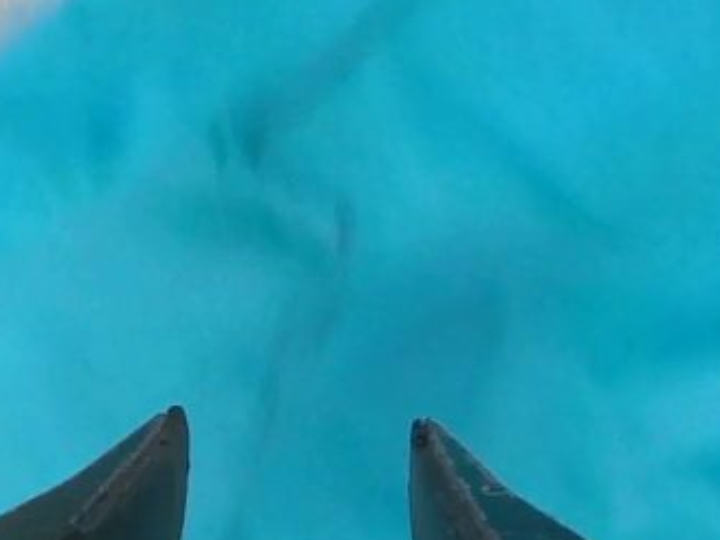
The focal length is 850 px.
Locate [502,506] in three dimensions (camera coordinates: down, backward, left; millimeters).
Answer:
(28, -100, -17)

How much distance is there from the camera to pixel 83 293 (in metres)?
0.279

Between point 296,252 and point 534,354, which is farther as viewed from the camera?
point 534,354

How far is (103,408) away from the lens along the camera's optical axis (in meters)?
0.279

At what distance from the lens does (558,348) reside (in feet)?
1.046

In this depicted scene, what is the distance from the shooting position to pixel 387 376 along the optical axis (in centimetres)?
30.4

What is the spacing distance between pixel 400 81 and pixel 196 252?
9.6cm

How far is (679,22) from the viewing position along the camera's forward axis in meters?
0.339

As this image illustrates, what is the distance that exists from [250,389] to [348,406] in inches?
1.40

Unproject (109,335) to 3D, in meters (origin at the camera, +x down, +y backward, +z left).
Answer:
(0.022, -0.281, 0.084)

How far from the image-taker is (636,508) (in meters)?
0.323

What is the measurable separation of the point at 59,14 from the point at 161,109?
46 millimetres

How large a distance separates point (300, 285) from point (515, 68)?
0.114 metres

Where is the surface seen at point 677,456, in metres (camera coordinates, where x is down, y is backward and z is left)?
(0.072, -0.328, -0.123)

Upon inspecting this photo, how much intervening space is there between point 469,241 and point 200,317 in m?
0.101

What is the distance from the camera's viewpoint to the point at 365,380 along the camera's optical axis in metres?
0.302

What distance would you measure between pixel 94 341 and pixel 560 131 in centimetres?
18.6

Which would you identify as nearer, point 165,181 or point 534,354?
point 165,181

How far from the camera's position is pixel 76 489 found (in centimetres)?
10.4

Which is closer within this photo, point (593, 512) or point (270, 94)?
point (270, 94)

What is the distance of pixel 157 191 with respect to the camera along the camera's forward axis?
286 millimetres
